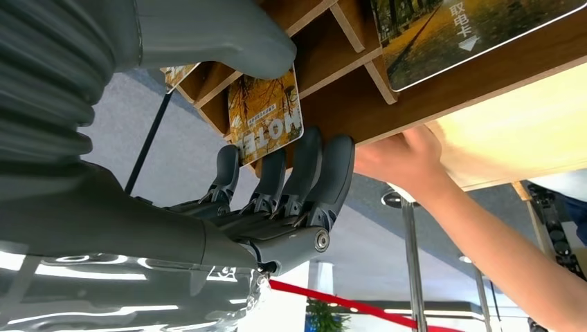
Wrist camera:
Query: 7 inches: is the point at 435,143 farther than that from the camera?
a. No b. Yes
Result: b. Yes
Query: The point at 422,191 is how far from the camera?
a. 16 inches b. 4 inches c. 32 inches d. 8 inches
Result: a. 16 inches
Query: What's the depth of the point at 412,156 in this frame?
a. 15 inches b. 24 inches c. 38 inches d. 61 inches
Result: a. 15 inches
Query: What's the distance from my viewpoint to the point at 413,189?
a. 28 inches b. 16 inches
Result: b. 16 inches
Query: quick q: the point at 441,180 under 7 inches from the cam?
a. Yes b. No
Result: b. No
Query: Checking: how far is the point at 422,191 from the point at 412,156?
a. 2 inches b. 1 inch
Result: a. 2 inches
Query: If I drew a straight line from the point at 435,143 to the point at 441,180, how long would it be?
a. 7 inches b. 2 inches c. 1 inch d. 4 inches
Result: b. 2 inches
